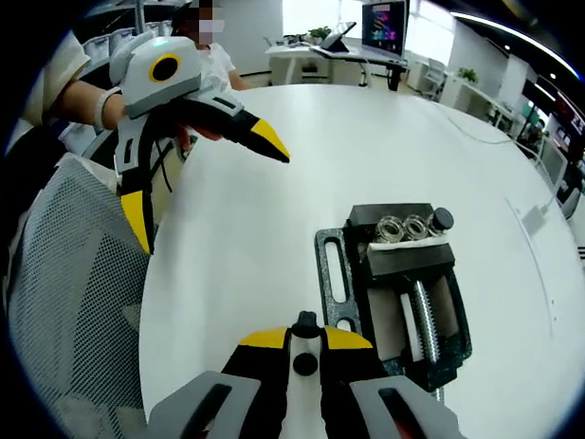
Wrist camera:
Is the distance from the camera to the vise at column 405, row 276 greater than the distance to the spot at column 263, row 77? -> No
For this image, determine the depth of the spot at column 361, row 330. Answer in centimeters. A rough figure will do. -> 13 centimeters
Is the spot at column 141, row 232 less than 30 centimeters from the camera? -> Yes
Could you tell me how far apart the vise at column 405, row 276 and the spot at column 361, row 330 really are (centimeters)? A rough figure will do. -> 5 centimeters
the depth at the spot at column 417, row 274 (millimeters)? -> 120 millimeters
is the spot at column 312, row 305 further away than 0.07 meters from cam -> Yes
